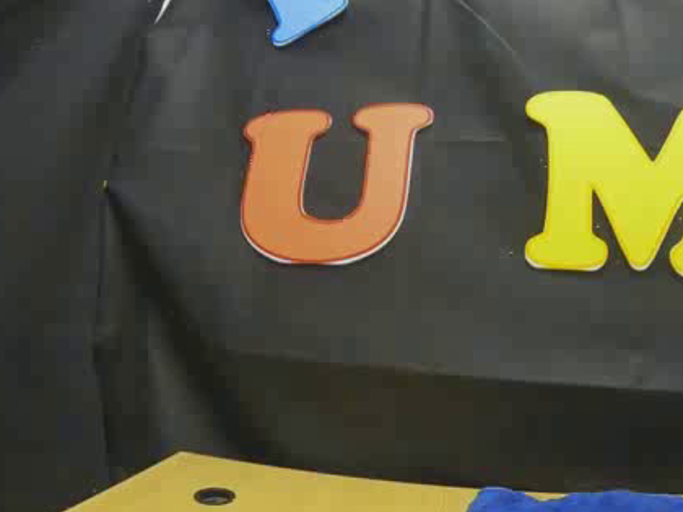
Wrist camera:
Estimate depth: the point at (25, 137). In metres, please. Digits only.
0.749
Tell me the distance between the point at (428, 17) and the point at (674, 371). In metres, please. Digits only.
0.735
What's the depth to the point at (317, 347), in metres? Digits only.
0.707
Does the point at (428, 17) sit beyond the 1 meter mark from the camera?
no
